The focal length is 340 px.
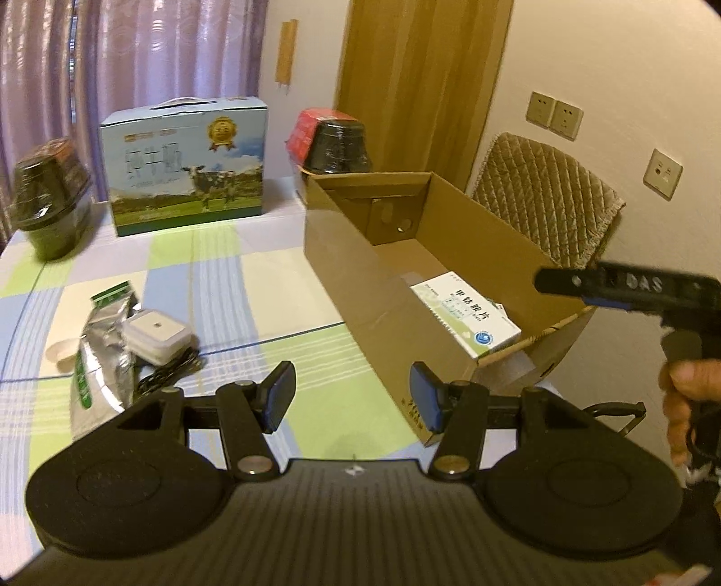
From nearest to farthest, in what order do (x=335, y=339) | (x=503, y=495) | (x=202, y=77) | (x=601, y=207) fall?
(x=503, y=495) < (x=335, y=339) < (x=601, y=207) < (x=202, y=77)

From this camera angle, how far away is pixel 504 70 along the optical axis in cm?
76.7

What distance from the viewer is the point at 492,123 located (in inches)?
34.15

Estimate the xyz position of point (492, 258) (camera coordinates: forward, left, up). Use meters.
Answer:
(0.439, -0.191, 0.039)

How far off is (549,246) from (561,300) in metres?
0.462

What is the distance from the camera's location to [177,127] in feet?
1.356

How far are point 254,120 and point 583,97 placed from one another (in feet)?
2.504

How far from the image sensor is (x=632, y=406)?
36.4 centimetres

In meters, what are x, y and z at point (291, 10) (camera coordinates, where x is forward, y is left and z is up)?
(0.788, 0.202, 0.880)

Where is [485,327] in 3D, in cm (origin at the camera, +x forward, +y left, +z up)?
(31.3, -12.8, -4.0)

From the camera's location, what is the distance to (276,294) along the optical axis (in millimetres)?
432

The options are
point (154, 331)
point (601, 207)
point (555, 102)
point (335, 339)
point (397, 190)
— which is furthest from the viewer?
point (555, 102)

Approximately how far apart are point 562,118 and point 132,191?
37.83 inches

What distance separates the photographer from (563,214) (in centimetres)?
68.3

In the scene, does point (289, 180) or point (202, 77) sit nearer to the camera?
point (289, 180)

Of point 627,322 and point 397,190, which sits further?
point 627,322

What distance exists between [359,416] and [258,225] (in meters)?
0.376

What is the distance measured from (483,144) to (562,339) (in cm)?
82.6

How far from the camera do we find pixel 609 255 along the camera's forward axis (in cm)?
64.3

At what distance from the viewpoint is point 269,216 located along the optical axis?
1.922 feet

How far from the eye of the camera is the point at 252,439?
0.069 m

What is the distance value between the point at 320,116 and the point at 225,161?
0.599 feet

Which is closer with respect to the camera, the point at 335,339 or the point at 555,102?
the point at 335,339
